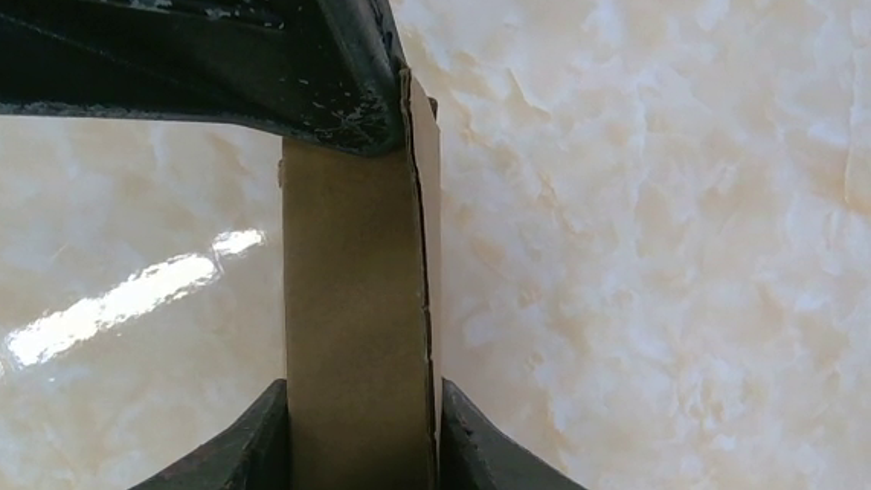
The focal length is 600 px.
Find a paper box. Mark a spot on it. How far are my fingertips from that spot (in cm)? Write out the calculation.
Where the fingertips would meet: at (367, 393), depth: about 14.9 cm
Paper box: at (354, 246), depth: about 11.7 cm
Forward = object depth - fingertip depth = 11.7 - 14.9 = -3.2 cm
Right of the fingertips: about -0.2 cm
Down from the fingertips: about -3.3 cm
Straight-line distance = sqrt(forward^2 + right^2 + down^2) = sqrt((-3.2)^2 + (-0.2)^2 + (-3.3)^2) = 4.6 cm
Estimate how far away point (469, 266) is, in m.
0.262
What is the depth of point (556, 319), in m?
0.272
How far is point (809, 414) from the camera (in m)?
0.303
